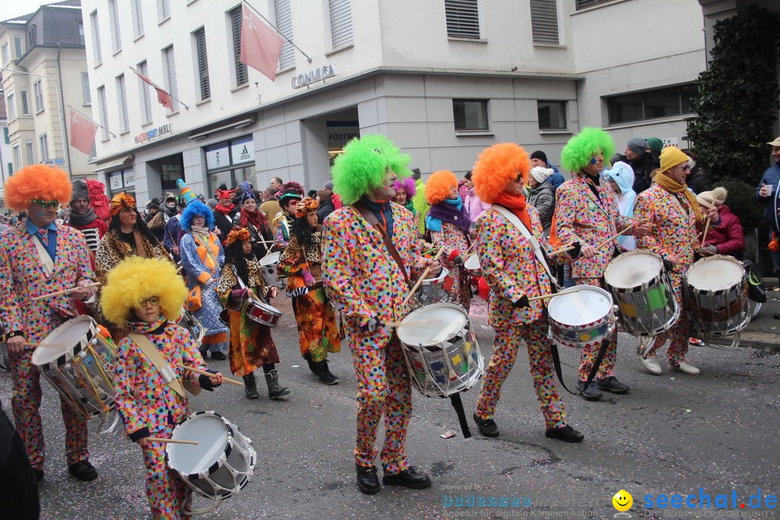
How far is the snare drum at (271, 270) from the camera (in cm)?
745.3
